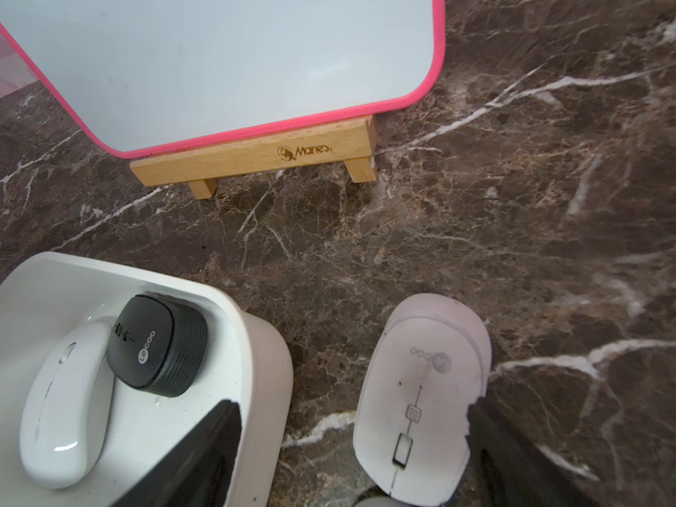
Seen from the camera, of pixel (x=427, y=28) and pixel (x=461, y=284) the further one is pixel (x=461, y=284).
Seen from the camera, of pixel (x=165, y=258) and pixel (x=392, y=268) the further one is pixel (x=165, y=258).
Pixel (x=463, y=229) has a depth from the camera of eighteen centimetres.
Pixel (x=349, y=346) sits nineteen centimetres from the camera.
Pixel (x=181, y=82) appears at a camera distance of nineteen centimetres.
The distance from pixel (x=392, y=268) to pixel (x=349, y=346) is six centimetres.
